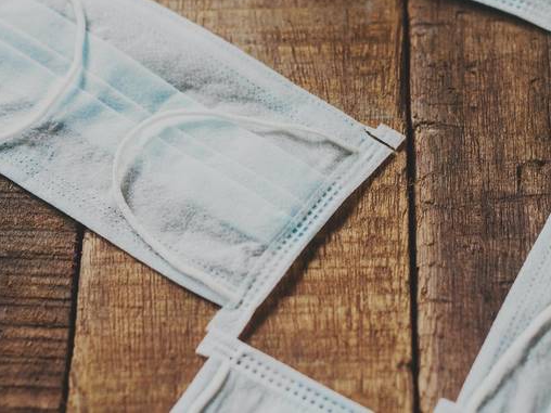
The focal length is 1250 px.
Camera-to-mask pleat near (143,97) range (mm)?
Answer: approx. 516 mm
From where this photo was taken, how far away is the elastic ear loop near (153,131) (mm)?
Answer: approx. 506 mm
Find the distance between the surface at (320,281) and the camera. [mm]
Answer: approx. 483 mm
